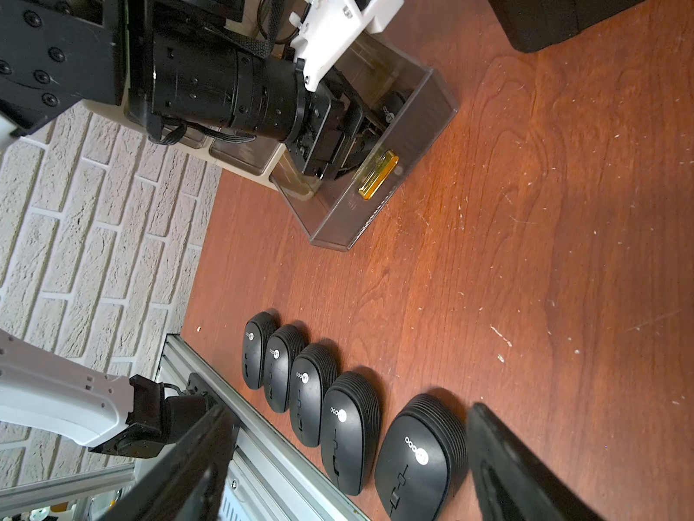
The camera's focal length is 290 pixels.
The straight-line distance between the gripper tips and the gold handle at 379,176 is 0.234 metres.
